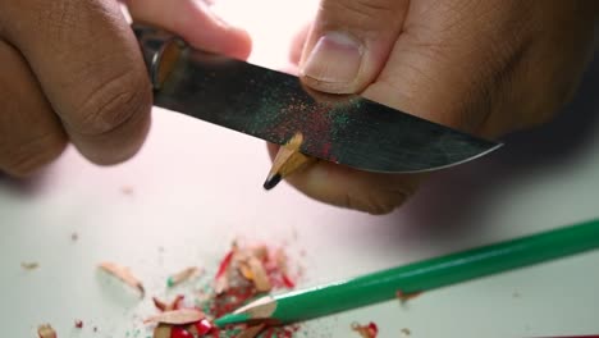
viewer distance to the knife handle (mm) = 266
camera depth of the curled wood shaving at (177, 316) (mm) = 262
estimated depth of the knife (mm) = 249
farther of point (54, 237) and the pencil at (287, 161) = point (54, 237)
camera depth of point (195, 141) (mm) = 315
point (100, 17) distance from viewpoint (mm) = 254
measured depth of point (91, 76) (mm) = 257
Distance (the curled wood shaving at (177, 316), the knife at (298, 110)) (mm) = 60
